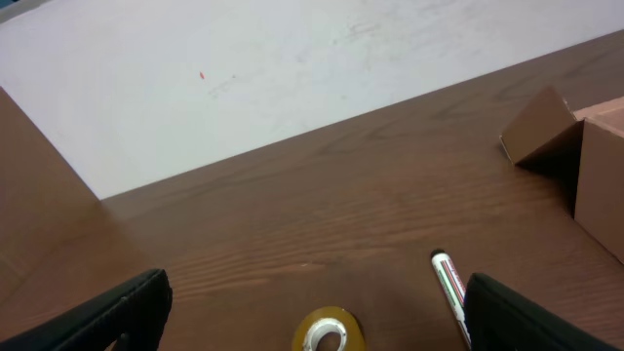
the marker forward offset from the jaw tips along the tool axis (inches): 4.4
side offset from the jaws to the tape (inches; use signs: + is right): 0.5
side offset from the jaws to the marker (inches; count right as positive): 4.2
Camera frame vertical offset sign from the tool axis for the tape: down
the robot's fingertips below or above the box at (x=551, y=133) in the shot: below
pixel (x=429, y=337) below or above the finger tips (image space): below
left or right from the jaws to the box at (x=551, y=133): right
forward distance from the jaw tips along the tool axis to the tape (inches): 4.1
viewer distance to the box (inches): 10.5
